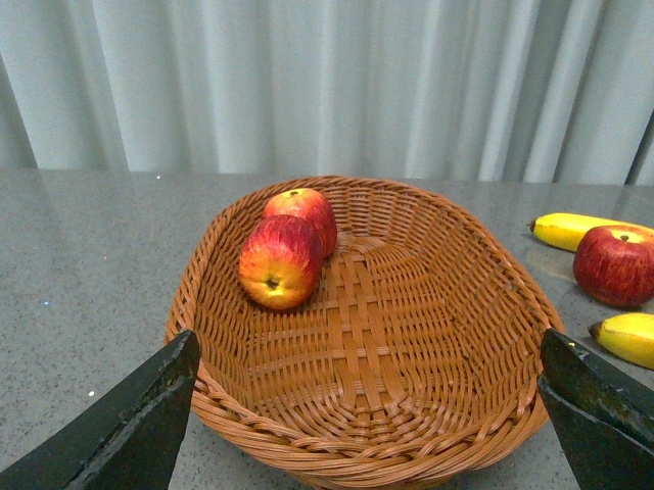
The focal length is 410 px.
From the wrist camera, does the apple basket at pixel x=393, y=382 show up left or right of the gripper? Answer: In the photo, the apple basket is found to the right of the gripper.
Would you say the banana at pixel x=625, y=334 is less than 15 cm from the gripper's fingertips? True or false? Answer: False
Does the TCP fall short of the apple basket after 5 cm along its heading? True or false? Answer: True
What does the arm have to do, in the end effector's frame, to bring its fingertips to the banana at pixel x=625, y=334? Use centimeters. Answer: Using the gripper's own axes, the move from the fingertips to the banana at pixel x=625, y=334 is 21.3 cm right, 13.3 cm down and 15.0 cm forward.
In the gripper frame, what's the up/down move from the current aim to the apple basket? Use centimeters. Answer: For the arm to point straight at the apple basket, its up/down shift in the gripper's own frame is 13.9 cm down.
